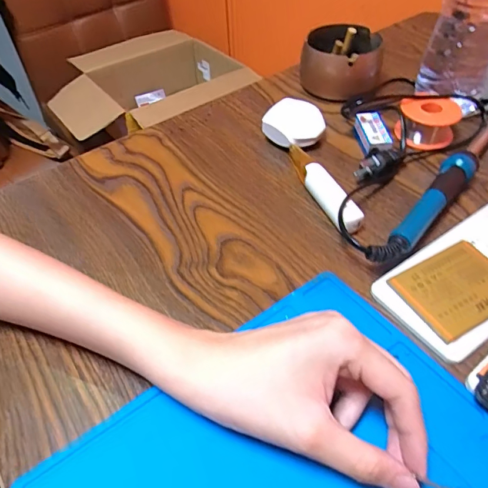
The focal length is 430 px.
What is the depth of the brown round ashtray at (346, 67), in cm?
46.9
